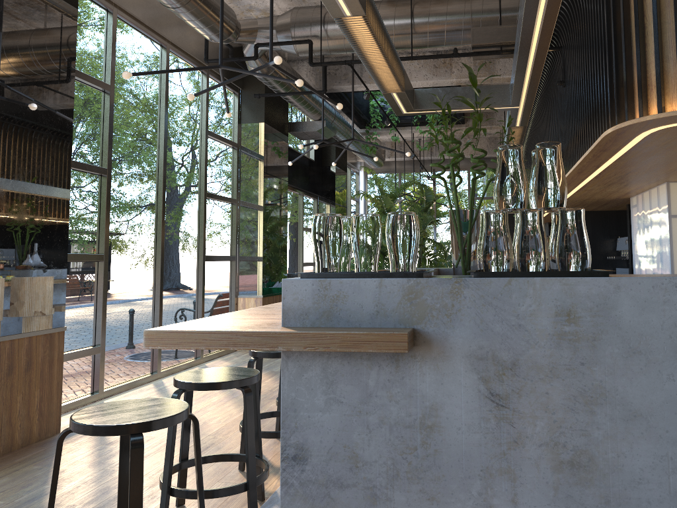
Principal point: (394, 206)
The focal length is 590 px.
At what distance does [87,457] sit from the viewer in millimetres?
3816

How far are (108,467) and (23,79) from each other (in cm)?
268

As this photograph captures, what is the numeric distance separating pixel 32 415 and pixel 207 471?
5.04 ft

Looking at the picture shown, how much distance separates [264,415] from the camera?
156 inches

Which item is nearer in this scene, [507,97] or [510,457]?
[510,457]

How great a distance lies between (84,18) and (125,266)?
2393 millimetres

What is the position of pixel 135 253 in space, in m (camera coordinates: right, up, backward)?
(-2.69, -0.48, -6.10)

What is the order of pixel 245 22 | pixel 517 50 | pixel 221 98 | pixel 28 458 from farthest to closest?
pixel 221 98
pixel 245 22
pixel 28 458
pixel 517 50

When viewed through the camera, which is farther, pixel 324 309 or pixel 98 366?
pixel 98 366

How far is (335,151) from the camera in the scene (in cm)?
1251

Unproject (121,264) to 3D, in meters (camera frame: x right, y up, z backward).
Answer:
(-2.73, -0.58, -5.88)

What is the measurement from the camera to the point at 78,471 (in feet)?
11.7

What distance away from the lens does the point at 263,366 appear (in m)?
7.09

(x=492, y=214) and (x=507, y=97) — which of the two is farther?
(x=507, y=97)

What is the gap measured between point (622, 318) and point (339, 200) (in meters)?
11.2

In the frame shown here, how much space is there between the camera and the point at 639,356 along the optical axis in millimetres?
1678

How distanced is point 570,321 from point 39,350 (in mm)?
4002

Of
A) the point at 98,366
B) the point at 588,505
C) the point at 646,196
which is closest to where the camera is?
the point at 588,505

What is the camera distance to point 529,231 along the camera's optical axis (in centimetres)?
181

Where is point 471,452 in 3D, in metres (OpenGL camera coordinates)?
(0.23, -0.72, -1.73)

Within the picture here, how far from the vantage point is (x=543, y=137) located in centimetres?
803

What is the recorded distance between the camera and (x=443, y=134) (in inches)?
157

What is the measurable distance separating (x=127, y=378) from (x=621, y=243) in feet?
22.9
